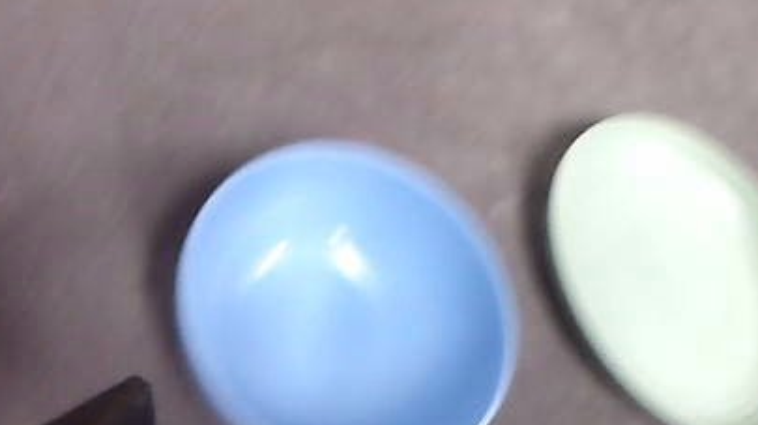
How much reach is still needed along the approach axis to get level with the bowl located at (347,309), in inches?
9.0
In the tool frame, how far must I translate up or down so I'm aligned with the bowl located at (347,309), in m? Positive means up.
-0.109
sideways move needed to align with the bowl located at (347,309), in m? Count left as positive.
+0.056
